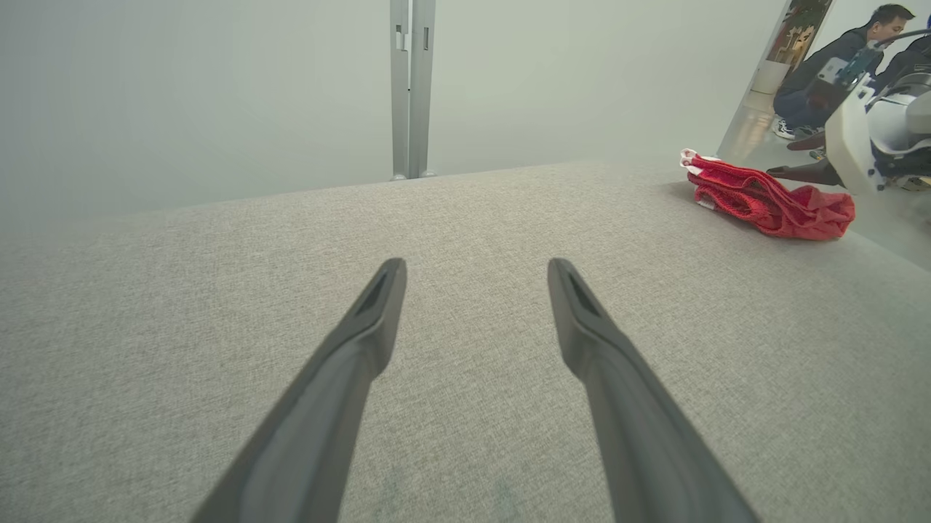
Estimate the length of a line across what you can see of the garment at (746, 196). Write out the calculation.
Physical size ≈ 17.1 cm
Opposite edges: (690, 181), (847, 225)
Size in the image = √((847 - 690)² + (225 - 181)²) = 163 px
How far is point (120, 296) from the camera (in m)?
0.213
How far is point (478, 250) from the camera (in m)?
0.289
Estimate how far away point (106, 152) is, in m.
0.484
